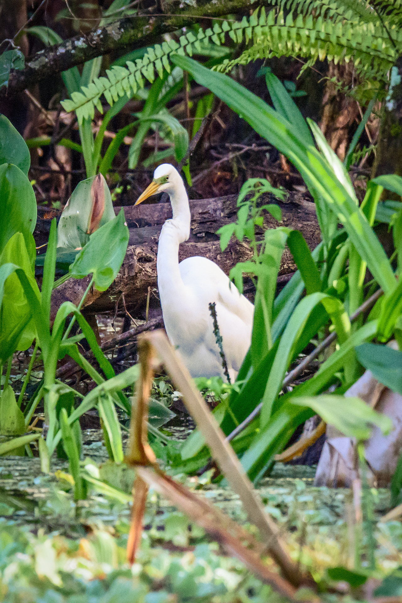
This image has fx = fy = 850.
distance from the rotting log at column 196, row 245 to the fern frond at column 138, row 72, in m? -> Close to 1.03 metres.
If I'm looking through this camera, how far away is the rotting log at column 196, row 245, in m? -> 2.95 metres.
What's the as-the-crow-flies distance from the broad green leaf at column 302, row 163 to the surface at column 382, row 267, in m? -> They're about 0.27 metres apart.
